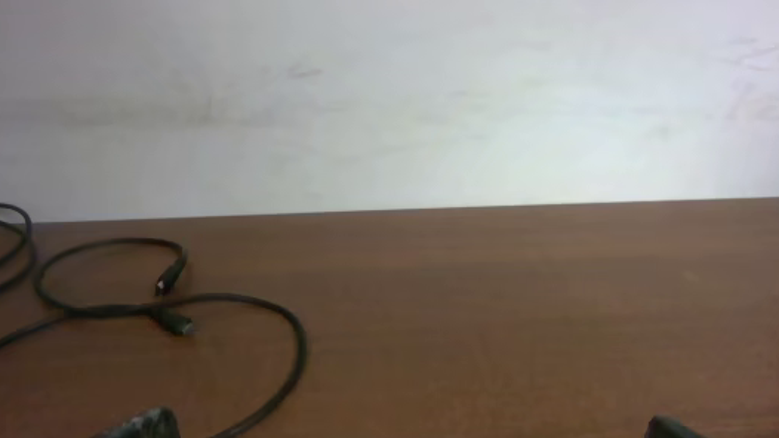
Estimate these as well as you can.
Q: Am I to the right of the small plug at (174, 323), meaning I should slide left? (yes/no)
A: yes
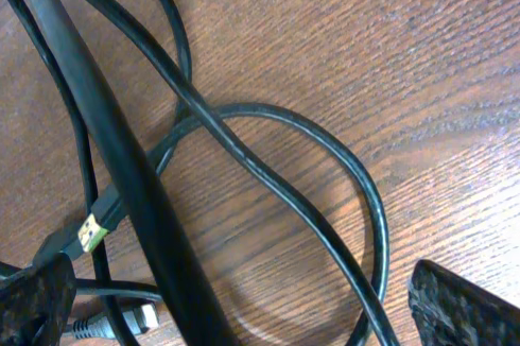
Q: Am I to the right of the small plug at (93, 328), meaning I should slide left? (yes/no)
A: yes
